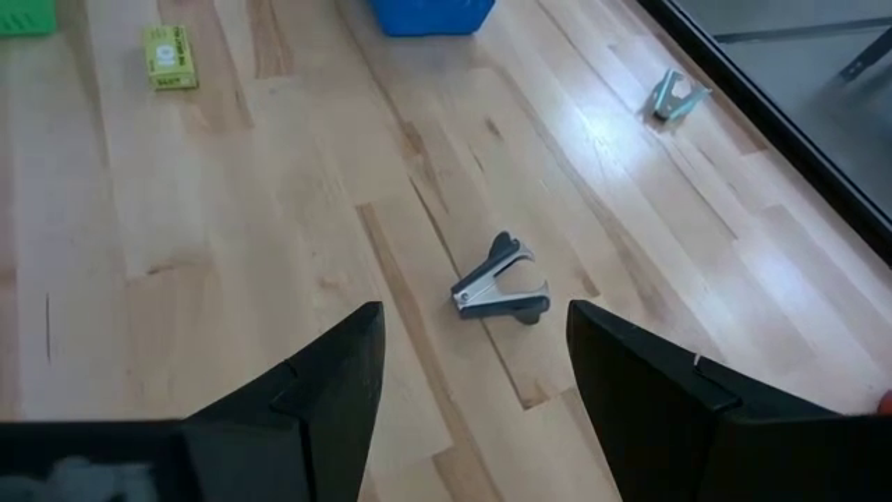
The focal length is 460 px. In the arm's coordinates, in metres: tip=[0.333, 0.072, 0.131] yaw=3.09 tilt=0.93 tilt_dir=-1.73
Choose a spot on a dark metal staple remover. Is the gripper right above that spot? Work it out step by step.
Dark metal staple remover: pixel (475, 292)
Where the gripper would land: (420, 437)
Offset right in the image ~ 0.029 m
Offset up in the image ~ 0.079 m
Image right, in the arm's axes = (cos(yaw), sin(yaw)) = (cos(3.09), sin(3.09)) = (-0.999, 0.052)
Image up, in the arm's axes = (-sin(yaw), cos(yaw)) = (-0.052, -0.999)
Move = offset right * image right + offset up * image up = 0.029 * (-0.999, 0.052) + 0.079 * (-0.052, -0.999) = (-0.033, -0.077) m
Target = tip + move = (0.333, 0.072) + (-0.033, -0.077) = (0.300, -0.005) m
Distance to move = sqrt((-0.033)**2 + (-0.077)**2) = 0.084 m
Lined up (within 0.02 m)? 0.084 >= 0.02, so no
